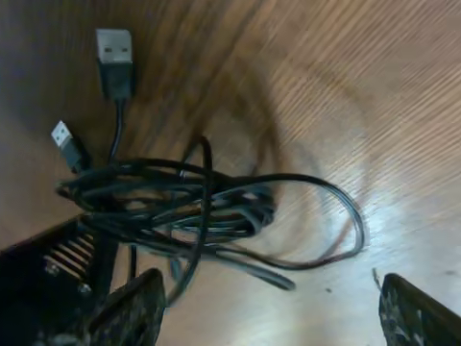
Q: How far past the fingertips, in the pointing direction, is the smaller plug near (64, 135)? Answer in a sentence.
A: The smaller plug near (64, 135) is 109 mm ahead.
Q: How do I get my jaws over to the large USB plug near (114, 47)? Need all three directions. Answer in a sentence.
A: The large USB plug near (114, 47) is 70 mm to the left, 64 mm up and 72 mm forward.
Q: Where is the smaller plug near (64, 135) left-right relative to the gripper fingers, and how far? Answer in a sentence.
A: That's 129 mm to the left.
